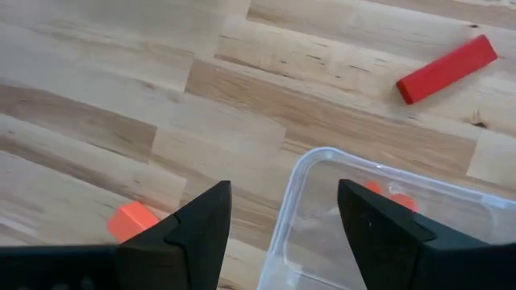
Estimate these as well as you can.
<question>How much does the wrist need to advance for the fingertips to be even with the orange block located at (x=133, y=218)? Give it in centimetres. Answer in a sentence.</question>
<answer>Measured along the approach axis, the fingertips are short of the orange block located at (x=133, y=218) by 12 cm.</answer>
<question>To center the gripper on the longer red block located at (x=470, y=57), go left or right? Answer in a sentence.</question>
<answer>In this image, the longer red block located at (x=470, y=57) sits on the gripper's right.</answer>
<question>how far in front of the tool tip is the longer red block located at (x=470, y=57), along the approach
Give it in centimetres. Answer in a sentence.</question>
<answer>The forward offset of the longer red block located at (x=470, y=57) from the gripper's fingertips along the tool axis is 14 cm.</answer>
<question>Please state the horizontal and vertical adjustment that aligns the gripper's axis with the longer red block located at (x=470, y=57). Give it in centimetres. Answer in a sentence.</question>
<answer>To line the gripper up with the longer red block located at (x=470, y=57) in its own frame, it should move 17 cm right and 5 cm up.</answer>
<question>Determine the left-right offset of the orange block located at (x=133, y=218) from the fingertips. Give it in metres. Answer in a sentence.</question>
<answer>The TCP must translate sideways to align with the orange block located at (x=133, y=218), by 0.14 m left.</answer>
